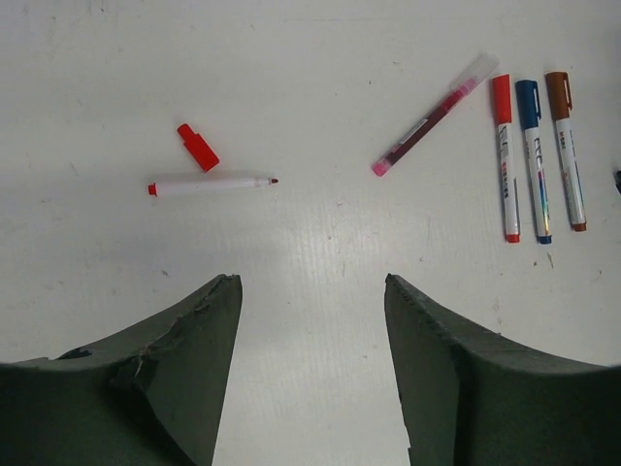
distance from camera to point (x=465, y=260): 12.4 inches
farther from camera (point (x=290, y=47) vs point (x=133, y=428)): Point (x=290, y=47)
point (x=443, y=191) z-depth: 12.2 inches
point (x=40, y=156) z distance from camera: 9.7 inches
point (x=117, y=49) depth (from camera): 10.1 inches
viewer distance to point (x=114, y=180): 10.1 inches
